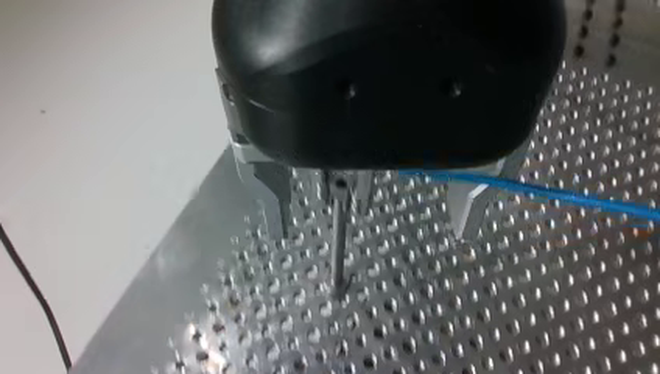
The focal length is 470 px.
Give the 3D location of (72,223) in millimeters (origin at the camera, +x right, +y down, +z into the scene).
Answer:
(-203, 20, 369)

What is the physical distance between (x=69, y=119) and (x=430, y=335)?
1.185 feet

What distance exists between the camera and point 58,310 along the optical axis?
13.05 inches

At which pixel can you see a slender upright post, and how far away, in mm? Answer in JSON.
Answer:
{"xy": [338, 251], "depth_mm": 290}

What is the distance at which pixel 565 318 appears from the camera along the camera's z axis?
324 mm

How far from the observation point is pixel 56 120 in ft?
1.40

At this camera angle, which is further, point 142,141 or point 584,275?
point 142,141

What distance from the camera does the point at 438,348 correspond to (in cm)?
31.2

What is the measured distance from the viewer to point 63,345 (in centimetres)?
32.0

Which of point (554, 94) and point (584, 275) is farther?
point (554, 94)

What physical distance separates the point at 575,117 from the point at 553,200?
0.10m

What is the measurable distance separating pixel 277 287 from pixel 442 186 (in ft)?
0.51

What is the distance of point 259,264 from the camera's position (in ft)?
1.12

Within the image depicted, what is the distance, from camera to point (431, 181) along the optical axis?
384 mm

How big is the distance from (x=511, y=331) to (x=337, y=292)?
12.2 cm

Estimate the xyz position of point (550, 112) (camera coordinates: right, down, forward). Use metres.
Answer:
(0.193, -0.076, 0.425)

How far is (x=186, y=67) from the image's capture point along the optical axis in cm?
46.2

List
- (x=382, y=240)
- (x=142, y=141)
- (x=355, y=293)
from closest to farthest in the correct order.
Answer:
1. (x=355, y=293)
2. (x=382, y=240)
3. (x=142, y=141)
